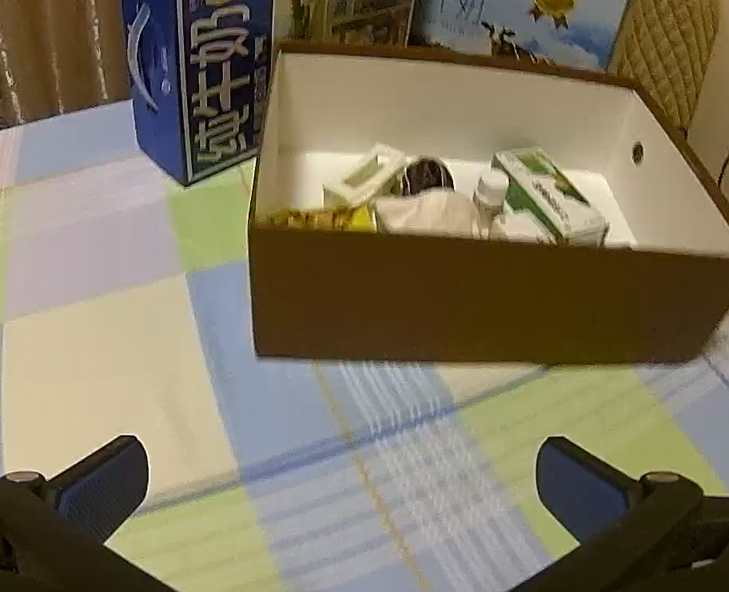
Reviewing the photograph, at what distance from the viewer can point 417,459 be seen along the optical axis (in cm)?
36.0

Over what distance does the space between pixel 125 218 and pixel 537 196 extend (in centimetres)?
35.5

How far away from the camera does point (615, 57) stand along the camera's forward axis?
1.788 ft

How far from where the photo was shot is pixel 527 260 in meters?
0.333

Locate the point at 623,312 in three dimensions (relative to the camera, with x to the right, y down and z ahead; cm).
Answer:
(17.4, 1.1, 37.4)

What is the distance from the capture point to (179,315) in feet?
1.356

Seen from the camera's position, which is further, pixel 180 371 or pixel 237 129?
pixel 237 129

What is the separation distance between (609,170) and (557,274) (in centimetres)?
29.7

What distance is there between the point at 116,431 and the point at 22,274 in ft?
0.568

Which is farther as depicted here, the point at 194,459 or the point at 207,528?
the point at 194,459

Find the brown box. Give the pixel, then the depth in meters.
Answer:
[484, 301], 0.358 meters

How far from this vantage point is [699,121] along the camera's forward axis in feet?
3.062

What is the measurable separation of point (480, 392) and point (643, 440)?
125mm

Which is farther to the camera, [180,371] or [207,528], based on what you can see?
[180,371]

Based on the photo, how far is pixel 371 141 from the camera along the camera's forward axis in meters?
0.555

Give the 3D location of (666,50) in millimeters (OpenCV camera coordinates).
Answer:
(487, -392, 811)

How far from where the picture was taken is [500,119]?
0.538m

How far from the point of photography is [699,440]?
0.381 metres
